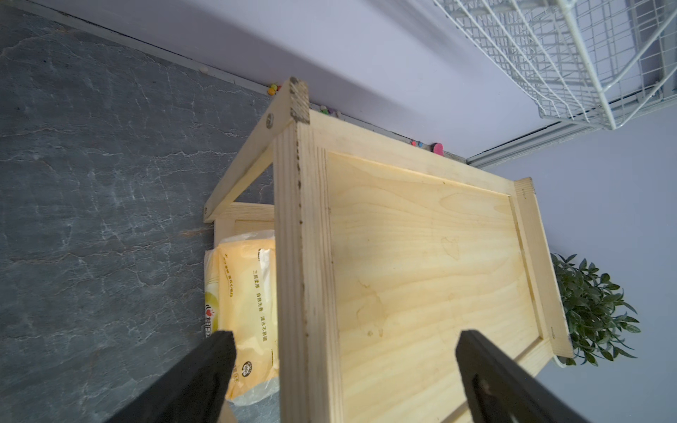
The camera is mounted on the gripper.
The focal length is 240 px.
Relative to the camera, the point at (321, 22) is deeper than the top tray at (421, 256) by 134 mm.
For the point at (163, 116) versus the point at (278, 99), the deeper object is the point at (163, 116).
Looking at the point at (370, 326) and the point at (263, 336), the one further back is the point at (263, 336).
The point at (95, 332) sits 205 mm from the camera.
